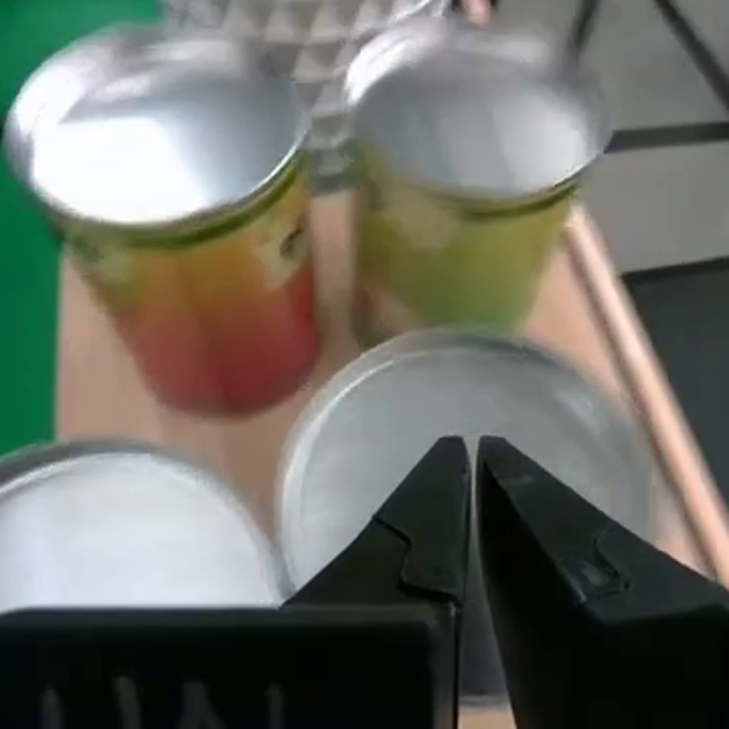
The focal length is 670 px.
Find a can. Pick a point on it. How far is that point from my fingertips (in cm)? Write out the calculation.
Where the fingertips would meet: at (486, 479), depth ≈ 10.9 cm
Can: at (156, 124), depth ≈ 15.4 cm
Ahead = object depth - fingertip depth = 15.4 - 10.9 = 4.5 cm
Right of the fingertips ≈ -7.2 cm
Down from the fingertips ≈ -7.5 cm
Total distance = √(ahead² + right² + down²) = √(4.5² + (-7.2)² + (-7.5)²) = 11.3 cm
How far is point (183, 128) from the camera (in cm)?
15.4
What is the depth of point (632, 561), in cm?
6.7
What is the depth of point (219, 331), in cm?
18.0
